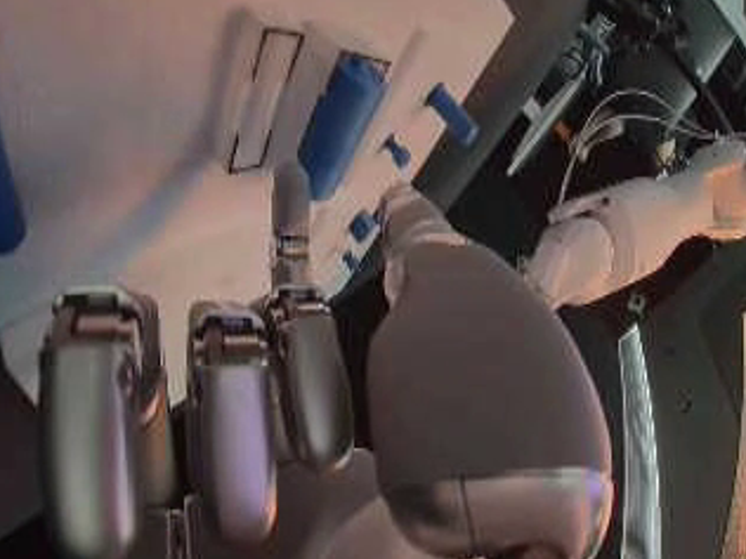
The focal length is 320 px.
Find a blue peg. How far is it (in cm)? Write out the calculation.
Location: (343, 123)
Opposite edges: (313, 114), (362, 138)
Apparent span = √((362 - 313)² + (138 - 114)²) = 55 px
True span ≈ 2.5 cm
Depth = focal length × true span / apparent span = 320 × 2.5 / 55 = 14.5 cm
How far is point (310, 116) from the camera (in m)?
0.138
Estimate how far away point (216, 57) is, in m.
0.101
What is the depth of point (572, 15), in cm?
39.0
